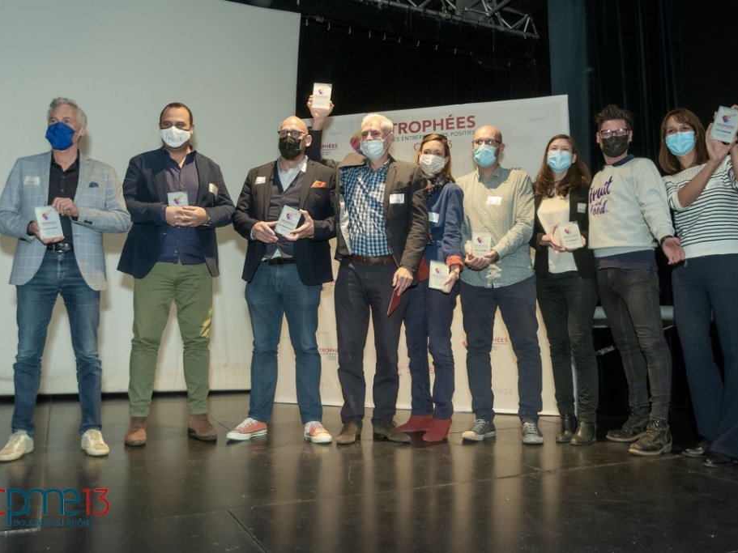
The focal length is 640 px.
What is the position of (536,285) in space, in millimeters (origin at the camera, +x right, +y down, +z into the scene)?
(875, 47, 3354)

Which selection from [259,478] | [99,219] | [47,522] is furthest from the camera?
[99,219]

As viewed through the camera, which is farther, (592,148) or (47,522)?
(592,148)

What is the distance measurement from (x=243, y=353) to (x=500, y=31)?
379 cm

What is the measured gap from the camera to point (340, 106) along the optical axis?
5768 millimetres

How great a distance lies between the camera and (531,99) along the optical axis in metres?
4.24

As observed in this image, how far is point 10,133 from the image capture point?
4.65 m

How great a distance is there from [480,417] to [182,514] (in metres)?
1.69

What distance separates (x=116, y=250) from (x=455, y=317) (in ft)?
8.68

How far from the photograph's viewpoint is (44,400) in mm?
4688

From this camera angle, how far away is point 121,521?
2010 mm

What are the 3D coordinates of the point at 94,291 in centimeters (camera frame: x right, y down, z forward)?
(-127, 7, 299)

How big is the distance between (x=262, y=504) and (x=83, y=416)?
127 cm

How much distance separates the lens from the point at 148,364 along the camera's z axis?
3.16 meters

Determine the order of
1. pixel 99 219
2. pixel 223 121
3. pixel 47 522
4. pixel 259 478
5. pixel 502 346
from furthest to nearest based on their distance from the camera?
pixel 223 121
pixel 502 346
pixel 99 219
pixel 259 478
pixel 47 522

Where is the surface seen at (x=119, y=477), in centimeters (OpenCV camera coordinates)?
(-97, 78, 253)

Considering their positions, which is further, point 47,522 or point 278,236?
point 278,236

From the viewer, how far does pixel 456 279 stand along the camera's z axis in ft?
10.3

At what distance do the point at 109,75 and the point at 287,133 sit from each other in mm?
2492

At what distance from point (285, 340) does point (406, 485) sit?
235 cm

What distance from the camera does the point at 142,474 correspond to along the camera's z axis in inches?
101

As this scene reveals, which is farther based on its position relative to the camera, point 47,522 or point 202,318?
point 202,318

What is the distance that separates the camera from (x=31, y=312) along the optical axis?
288 centimetres
